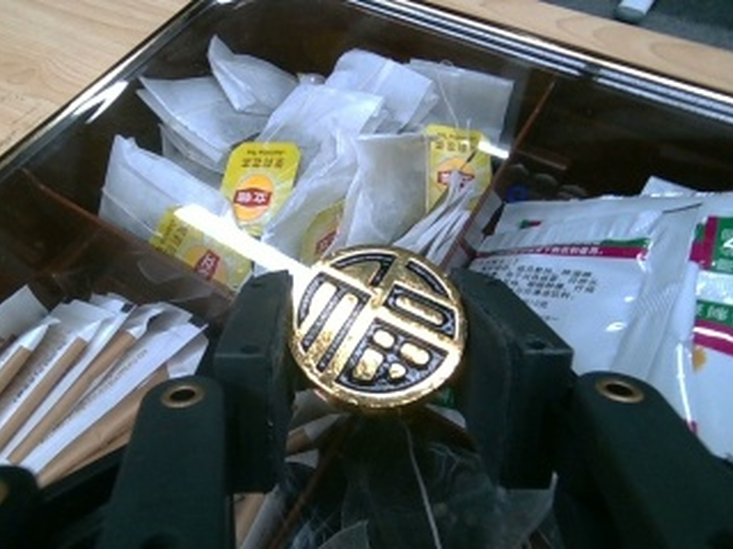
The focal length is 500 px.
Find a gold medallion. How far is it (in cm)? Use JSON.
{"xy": [379, 321], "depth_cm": 8.7}
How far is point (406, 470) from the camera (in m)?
0.11
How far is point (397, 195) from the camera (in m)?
0.15
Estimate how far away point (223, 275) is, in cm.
14.8
